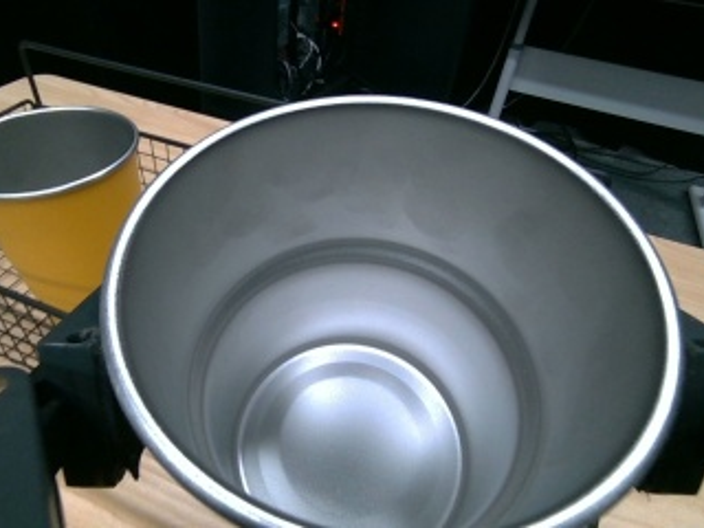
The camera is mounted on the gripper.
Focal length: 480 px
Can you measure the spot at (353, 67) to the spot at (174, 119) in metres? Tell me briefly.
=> approx 1.70 meters
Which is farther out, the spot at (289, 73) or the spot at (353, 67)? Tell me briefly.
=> The spot at (353, 67) is more distant.
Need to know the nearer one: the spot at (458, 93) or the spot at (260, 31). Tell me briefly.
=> The spot at (260, 31) is in front.
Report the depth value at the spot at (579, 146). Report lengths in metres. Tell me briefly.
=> I'd estimate 1.92 meters.
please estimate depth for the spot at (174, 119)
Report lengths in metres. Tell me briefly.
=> Looks like 0.48 meters.
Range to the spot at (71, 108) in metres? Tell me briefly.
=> 0.24 meters.
